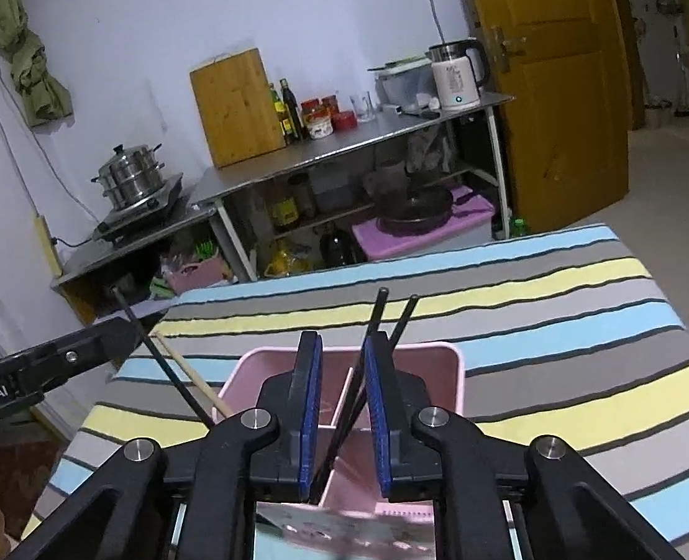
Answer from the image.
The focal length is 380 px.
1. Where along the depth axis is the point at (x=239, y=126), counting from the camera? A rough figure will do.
142 cm
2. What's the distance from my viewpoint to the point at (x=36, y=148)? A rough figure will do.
117 cm
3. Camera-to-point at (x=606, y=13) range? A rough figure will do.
113 cm
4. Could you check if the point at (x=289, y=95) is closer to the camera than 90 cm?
nope
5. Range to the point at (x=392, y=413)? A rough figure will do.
9 cm
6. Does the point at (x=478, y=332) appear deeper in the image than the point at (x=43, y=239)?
nope
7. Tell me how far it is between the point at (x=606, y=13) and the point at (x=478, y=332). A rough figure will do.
183 cm
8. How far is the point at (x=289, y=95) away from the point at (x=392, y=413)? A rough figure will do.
155 cm
